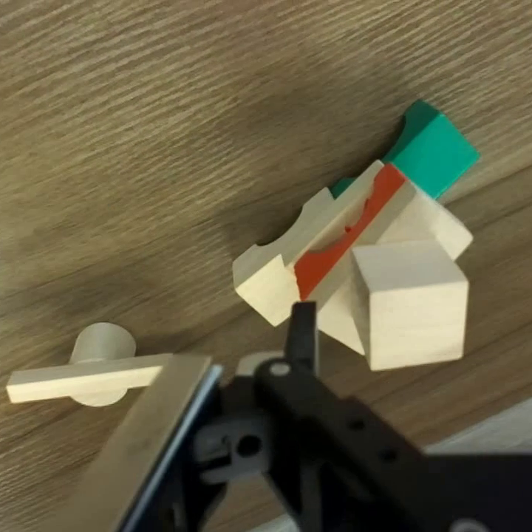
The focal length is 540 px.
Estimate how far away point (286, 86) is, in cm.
24.3
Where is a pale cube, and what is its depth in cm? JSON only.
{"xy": [418, 324], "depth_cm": 16.7}
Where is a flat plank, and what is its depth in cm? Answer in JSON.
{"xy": [87, 379], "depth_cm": 23.8}
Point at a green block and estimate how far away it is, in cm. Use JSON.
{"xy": [439, 152], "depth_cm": 23.9}
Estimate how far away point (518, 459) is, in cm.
8.9
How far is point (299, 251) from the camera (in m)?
0.23
